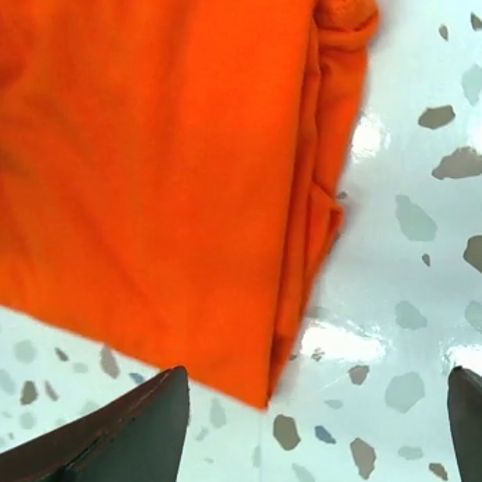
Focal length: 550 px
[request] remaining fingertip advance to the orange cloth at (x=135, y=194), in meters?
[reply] 0.111 m.
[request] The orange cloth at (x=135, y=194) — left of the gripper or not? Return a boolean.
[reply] True
